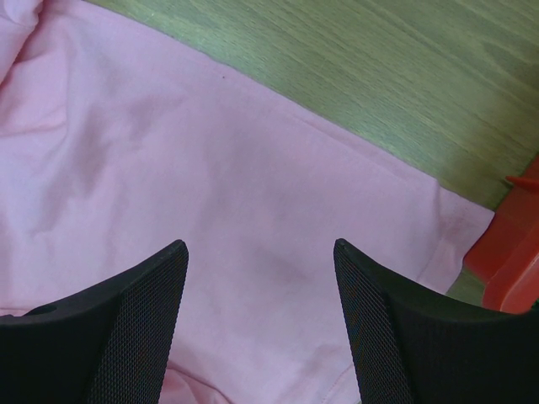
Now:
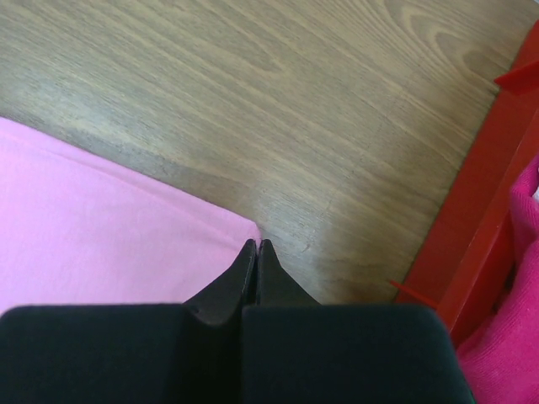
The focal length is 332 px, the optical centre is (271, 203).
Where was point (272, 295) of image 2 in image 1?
on the gripper
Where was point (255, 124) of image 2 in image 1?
out of view
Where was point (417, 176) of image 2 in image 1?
out of view
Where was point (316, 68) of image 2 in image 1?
out of view
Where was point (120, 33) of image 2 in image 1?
out of view
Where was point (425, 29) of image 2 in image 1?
out of view
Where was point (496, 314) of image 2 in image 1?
moved
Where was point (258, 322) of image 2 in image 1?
on the gripper
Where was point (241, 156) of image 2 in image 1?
out of view
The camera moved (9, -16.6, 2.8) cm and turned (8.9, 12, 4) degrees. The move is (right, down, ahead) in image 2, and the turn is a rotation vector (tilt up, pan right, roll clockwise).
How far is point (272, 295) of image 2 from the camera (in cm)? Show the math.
Match in image 1: it moves with the camera, so can't triangulate
Depth by eye ≈ 8.6 cm
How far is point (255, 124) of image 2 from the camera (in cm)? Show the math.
Match in image 1: out of view, so can't triangulate
Depth by eye ≈ 20.1 cm
